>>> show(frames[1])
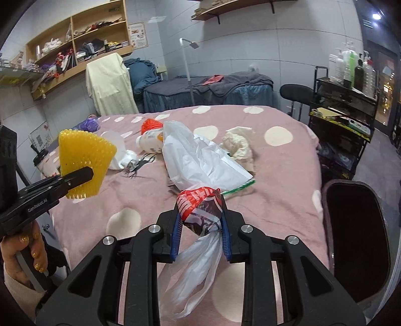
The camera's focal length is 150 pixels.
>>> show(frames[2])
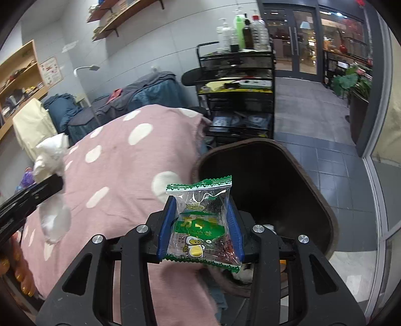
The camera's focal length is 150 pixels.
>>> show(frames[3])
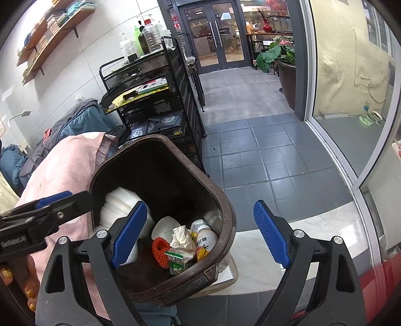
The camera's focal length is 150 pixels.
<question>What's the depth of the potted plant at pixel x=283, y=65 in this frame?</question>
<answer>Around 124.3 cm.</answer>
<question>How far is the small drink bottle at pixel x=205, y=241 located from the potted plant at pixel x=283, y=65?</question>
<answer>Around 175.8 cm.</answer>
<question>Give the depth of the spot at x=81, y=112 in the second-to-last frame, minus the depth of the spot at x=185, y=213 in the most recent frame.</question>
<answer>110.2 cm.</answer>
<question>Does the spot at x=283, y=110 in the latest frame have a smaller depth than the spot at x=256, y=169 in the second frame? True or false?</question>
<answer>False.</answer>
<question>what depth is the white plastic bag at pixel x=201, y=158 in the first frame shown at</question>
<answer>Around 13.8 cm.</answer>
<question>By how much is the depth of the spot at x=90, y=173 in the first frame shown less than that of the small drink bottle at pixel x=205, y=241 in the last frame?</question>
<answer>17.2 cm.</answer>
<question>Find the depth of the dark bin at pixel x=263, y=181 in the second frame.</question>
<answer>Around 40.2 cm.</answer>
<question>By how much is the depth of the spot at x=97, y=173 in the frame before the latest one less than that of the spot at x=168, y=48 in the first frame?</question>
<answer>183.9 cm.</answer>
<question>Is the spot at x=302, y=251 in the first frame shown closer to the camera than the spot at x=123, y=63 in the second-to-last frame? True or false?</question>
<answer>True.</answer>
